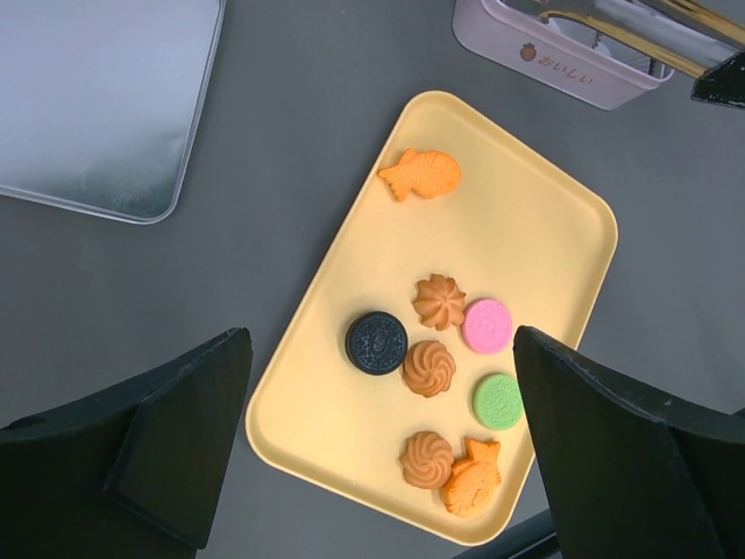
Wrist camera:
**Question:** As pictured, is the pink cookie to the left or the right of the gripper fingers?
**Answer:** right

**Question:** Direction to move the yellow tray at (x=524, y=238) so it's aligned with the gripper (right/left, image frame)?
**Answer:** left

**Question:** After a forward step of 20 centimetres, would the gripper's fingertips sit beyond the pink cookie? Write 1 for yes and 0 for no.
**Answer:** 1

